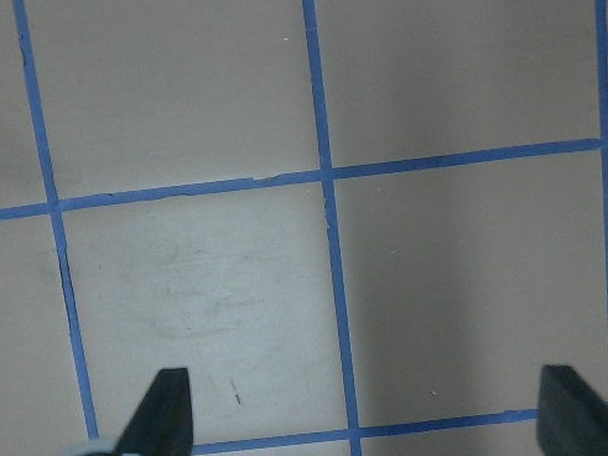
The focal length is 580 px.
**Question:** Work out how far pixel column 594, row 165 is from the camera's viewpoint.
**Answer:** 19.3 inches

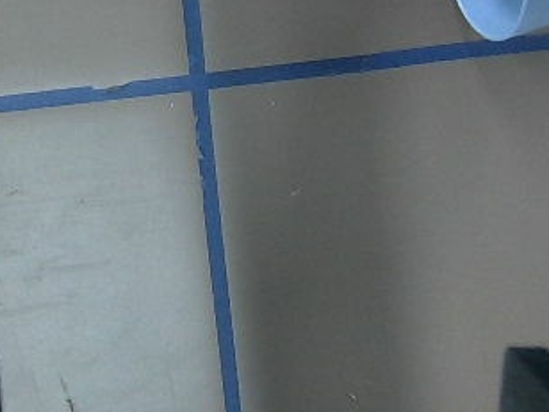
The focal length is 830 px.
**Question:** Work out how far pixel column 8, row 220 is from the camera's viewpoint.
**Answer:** 19.7 inches

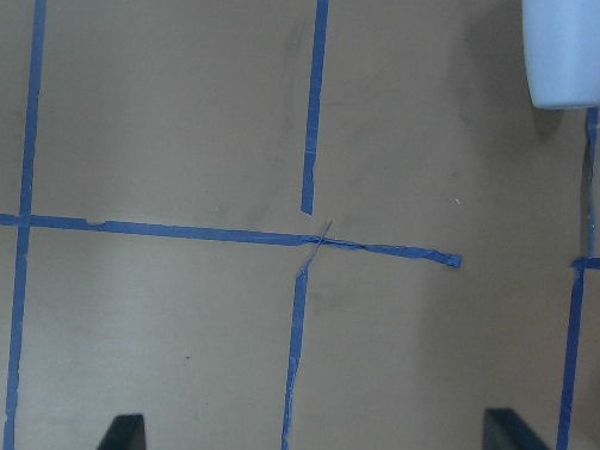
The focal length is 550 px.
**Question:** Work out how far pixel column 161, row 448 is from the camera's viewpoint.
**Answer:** 18.9 inches

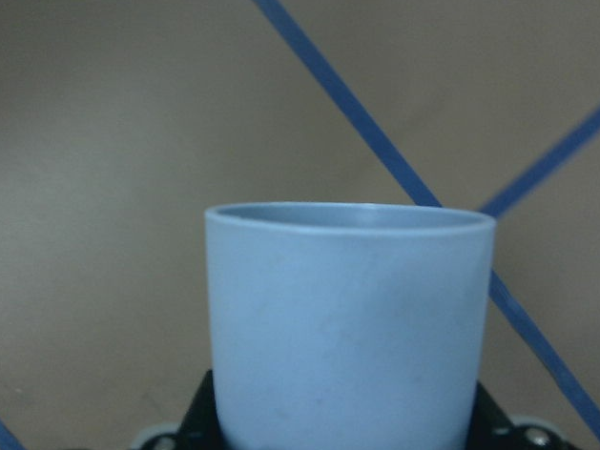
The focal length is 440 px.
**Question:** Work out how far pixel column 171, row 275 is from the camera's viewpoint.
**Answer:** 8.7 inches

